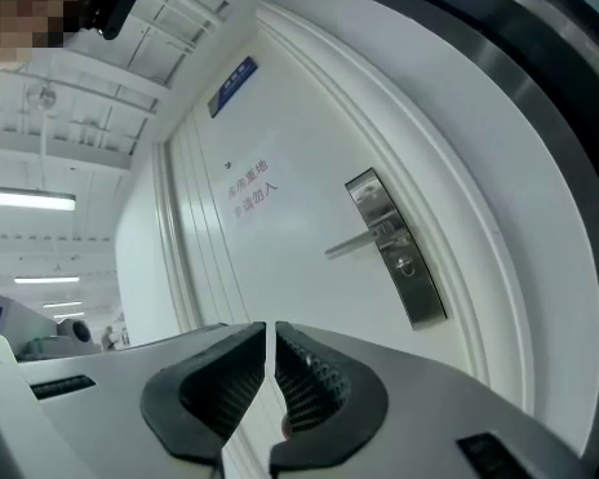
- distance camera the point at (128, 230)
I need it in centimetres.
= 117.5
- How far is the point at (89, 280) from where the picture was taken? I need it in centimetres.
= 205.2
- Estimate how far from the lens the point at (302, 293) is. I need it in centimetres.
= 47.6
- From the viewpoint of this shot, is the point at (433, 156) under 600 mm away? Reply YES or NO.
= YES
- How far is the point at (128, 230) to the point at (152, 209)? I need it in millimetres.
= 595
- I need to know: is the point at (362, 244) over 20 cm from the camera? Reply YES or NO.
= YES
